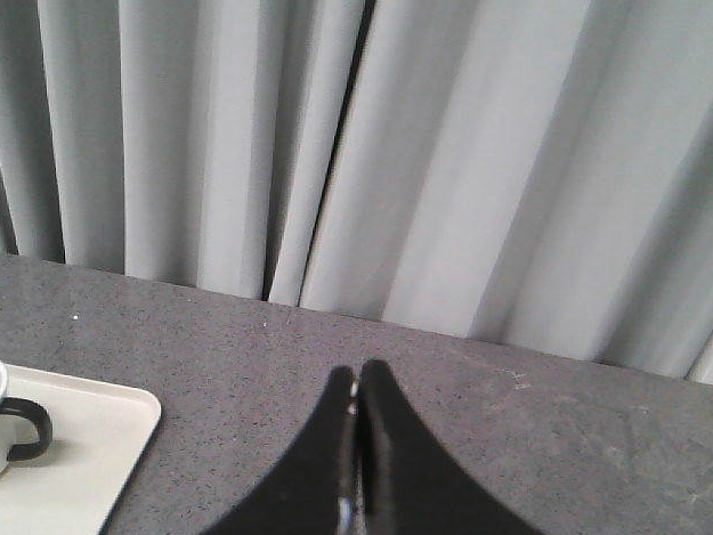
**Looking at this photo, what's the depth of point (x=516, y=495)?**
Around 57 cm.

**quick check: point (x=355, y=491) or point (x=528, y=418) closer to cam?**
Point (x=355, y=491), it seems.

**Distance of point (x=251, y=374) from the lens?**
Roughly 65 cm from the viewpoint.

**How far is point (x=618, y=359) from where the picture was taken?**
Its depth is about 81 cm.

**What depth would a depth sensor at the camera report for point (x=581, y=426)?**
Approximately 66 cm.

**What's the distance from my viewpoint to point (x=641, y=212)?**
It's 67 cm away.

